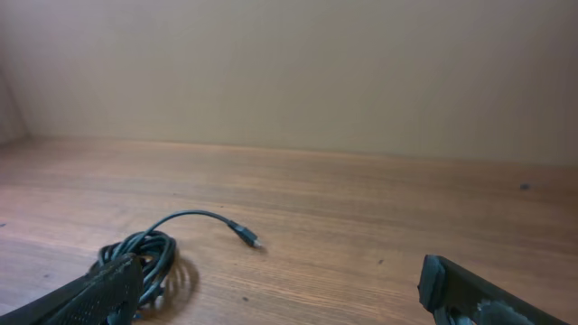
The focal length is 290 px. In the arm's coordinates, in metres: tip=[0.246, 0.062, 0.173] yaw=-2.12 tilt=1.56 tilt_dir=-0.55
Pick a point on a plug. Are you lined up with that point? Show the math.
Plug: pixel (246, 236)
Going straight down, the gripper lands: below the picture
Gap right in the picture ~ -0.061 m
Gap up in the picture ~ 0.225 m
Picture right, in the arm's axes = (cos(yaw), sin(yaw)) = (cos(-2.12), sin(-2.12)) = (-0.522, -0.853)
Picture up, in the arm's axes = (-sin(yaw), cos(yaw)) = (0.853, -0.522)
Move = gap right * picture right + gap up * picture up = -0.061 * (-0.522, -0.853) + 0.225 * (0.853, -0.522) = (0.224, -0.065) m
New position = tip + move = (0.246, 0.062) + (0.224, -0.065) = (0.470, -0.003) m
Length of the move = sqrt(0.224**2 + (-0.065)**2) = 0.233 m
Lined up (within 0.02 m)? 0.233 >= 0.02, so no
